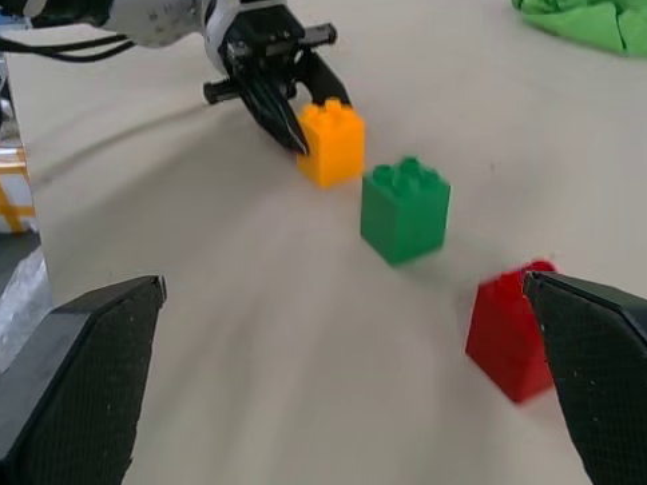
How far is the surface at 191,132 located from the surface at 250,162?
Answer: approx. 0.064 m
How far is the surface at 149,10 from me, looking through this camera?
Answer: approx. 0.347 m
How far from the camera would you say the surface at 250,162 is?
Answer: approx. 0.345 m
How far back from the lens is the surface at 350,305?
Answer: approx. 0.238 m
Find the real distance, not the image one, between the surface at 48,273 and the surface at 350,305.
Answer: approx. 0.150 m
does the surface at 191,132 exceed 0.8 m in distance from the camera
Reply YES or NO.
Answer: NO
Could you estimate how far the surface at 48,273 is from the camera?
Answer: approx. 0.259 m
